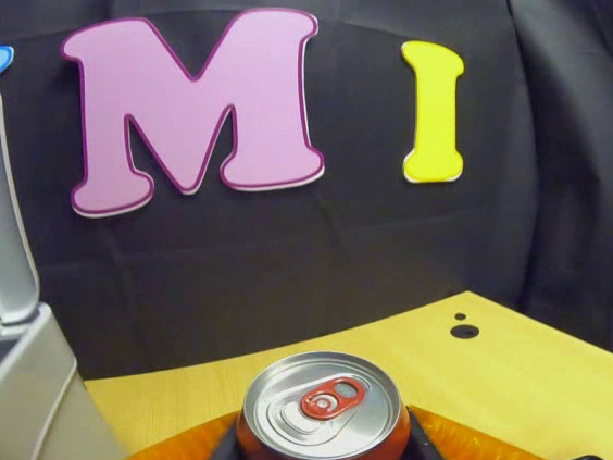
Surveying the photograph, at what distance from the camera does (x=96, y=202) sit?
1.332ft

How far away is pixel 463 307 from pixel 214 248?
20.65 inches

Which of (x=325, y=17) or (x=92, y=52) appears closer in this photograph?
(x=92, y=52)

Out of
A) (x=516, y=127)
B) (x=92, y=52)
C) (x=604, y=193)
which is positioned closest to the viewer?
(x=92, y=52)

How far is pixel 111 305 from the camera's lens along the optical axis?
460 millimetres

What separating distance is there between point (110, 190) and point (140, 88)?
0.515 ft

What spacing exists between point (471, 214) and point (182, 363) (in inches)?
25.60

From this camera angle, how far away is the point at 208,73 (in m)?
0.405

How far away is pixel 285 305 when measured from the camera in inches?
22.63

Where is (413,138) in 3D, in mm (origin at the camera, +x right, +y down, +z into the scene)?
(179, -179, 552)

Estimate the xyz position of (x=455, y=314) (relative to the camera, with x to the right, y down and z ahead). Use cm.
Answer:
(30.5, 19.4, 64.3)

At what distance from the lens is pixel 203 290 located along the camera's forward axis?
51.1cm

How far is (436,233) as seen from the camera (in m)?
0.642

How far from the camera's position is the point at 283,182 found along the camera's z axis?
0.497m

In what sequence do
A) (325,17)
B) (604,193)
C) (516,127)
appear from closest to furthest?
(325,17), (604,193), (516,127)

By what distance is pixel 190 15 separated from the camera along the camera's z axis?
1.208 ft

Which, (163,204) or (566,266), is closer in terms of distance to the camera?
(163,204)

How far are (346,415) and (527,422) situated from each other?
423 mm

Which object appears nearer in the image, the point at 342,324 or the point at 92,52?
the point at 92,52

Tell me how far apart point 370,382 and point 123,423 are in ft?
1.633

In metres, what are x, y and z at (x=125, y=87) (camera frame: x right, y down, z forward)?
(-0.234, -0.212, 0.371)

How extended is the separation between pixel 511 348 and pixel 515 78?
63.1cm

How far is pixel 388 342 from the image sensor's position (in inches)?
23.07
